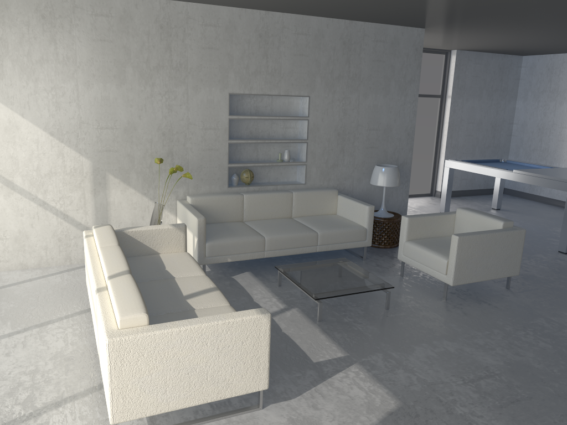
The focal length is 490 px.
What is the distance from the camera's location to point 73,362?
10.1 feet

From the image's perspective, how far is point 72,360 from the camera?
3095 millimetres

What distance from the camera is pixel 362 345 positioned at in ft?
11.2

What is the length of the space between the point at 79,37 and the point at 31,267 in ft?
7.09

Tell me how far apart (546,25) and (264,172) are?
3430mm

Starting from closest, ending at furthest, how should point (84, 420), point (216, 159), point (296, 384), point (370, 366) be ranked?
point (84, 420), point (296, 384), point (370, 366), point (216, 159)

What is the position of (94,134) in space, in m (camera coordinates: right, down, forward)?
(-1.76, -0.73, 4.59)

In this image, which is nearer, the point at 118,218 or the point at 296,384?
the point at 296,384

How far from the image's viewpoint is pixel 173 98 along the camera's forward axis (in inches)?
189

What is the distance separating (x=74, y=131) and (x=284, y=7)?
2310mm

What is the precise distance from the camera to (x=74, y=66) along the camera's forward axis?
439 cm

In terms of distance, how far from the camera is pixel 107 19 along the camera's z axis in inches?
174

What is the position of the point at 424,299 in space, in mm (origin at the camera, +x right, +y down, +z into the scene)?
(1225, 750, 4252)

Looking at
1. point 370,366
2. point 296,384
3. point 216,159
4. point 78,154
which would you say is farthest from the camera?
point 216,159

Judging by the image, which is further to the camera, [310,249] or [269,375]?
[310,249]

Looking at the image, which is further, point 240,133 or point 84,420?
point 240,133

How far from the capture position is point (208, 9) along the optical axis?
475 centimetres

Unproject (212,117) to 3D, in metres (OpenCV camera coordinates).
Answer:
(-0.72, -0.97, 5.01)

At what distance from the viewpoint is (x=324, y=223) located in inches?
202

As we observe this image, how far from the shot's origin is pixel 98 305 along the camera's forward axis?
99.9 inches

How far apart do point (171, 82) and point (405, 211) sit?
333cm

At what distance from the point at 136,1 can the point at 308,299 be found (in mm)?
3094

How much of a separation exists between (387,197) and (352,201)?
3.34 feet
